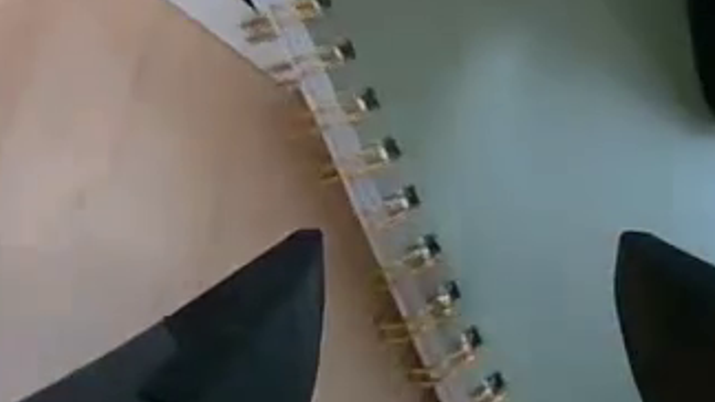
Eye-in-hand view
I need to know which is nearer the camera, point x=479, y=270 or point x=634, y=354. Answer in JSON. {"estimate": "point x=634, y=354"}
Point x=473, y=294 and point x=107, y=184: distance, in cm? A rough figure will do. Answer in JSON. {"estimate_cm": 7}
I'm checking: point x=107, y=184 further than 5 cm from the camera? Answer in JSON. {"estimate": true}
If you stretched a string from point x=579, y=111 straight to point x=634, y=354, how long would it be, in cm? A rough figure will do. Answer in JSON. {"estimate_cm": 7}
